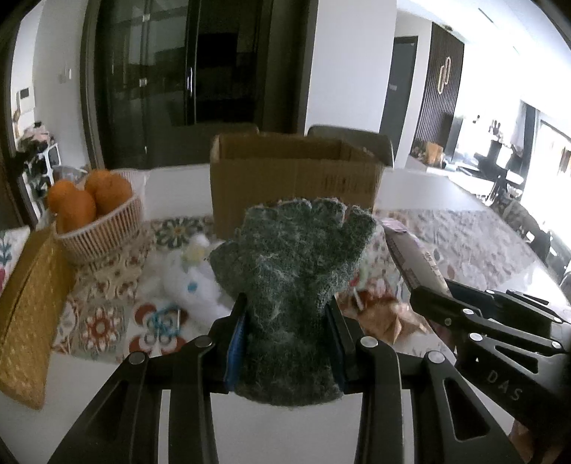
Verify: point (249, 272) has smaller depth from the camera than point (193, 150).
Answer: yes
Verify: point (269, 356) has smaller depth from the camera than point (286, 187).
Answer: yes
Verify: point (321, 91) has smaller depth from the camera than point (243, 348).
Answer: no
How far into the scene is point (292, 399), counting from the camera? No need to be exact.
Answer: 8 cm
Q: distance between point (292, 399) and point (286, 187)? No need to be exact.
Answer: 23 cm
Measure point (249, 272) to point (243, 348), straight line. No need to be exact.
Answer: 4 cm
